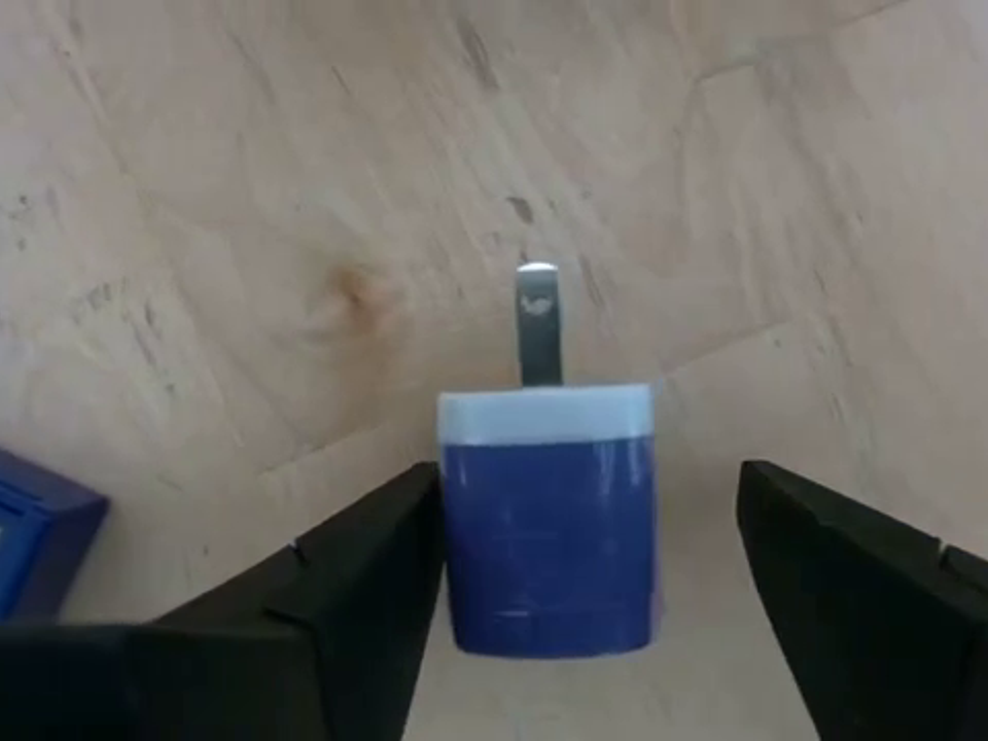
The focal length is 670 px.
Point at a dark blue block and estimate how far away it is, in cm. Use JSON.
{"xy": [548, 515], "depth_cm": 8.5}
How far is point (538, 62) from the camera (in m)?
0.109
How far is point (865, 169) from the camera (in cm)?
11.3
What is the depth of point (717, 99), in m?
0.111
